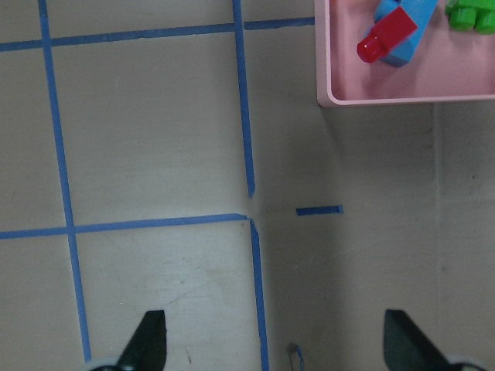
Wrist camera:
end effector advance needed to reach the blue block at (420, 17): 27.4cm.
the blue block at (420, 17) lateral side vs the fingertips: Right.
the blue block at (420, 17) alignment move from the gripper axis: 17.9cm to the right, then 22.1cm up.
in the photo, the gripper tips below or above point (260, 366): Above.
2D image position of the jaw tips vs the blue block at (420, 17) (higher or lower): Lower.
